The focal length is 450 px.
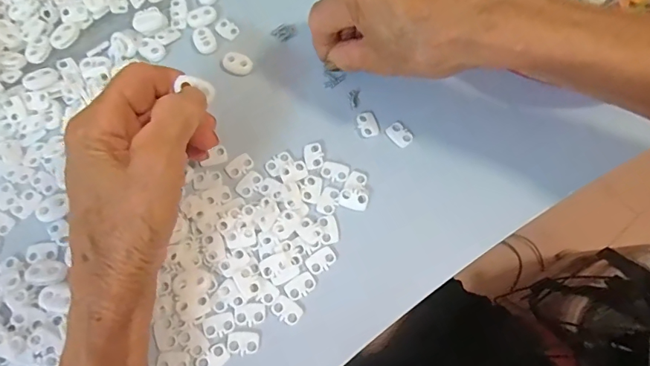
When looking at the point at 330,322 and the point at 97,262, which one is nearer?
the point at 97,262

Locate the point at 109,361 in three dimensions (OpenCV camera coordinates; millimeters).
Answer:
(-99, 82, 207)

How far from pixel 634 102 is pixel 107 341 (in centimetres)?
27.9

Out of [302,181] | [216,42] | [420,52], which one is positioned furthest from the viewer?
[216,42]

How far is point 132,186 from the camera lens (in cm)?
20.8

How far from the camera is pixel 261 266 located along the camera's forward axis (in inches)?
10.68

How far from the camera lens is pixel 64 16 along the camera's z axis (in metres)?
0.322

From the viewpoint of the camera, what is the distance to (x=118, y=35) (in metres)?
0.327

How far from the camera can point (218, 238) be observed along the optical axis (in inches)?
10.93

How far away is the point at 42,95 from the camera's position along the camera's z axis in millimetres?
308

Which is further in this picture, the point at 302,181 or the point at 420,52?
the point at 302,181

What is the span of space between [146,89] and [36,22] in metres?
0.149

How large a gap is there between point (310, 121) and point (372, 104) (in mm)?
44

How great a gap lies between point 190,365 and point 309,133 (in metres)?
0.160

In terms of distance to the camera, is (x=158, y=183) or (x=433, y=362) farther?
(x=433, y=362)

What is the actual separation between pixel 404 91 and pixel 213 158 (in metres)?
0.139

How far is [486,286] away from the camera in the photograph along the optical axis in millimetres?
983

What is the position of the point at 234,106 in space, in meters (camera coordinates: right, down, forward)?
(-0.063, -0.054, 0.314)

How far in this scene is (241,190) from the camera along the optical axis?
29.2cm

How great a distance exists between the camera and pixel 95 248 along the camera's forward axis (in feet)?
0.674

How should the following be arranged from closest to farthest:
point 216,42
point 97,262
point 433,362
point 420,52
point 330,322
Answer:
point 97,262 → point 420,52 → point 330,322 → point 216,42 → point 433,362

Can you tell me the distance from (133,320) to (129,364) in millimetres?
20

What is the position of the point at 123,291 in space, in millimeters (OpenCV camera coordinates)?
(-94, 50, 210)
